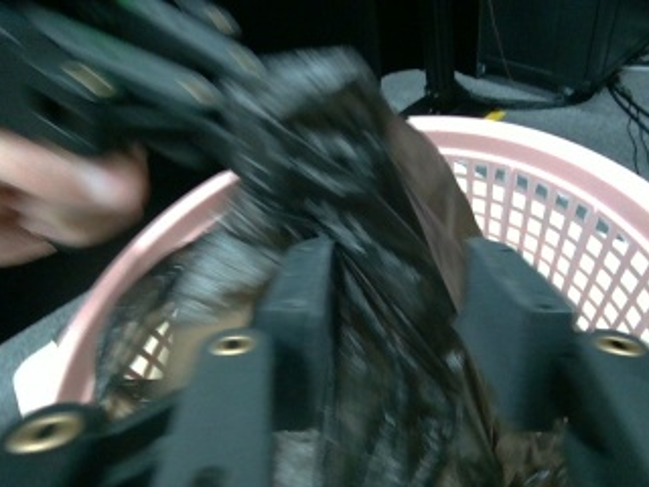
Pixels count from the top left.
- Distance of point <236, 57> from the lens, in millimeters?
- 131 mm
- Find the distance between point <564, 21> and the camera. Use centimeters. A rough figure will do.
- 140 cm
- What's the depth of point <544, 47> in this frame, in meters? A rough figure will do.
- 1.51 m
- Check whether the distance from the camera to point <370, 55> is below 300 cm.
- Yes
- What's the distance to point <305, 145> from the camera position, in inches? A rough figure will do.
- 4 in
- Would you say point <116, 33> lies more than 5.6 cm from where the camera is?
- Yes
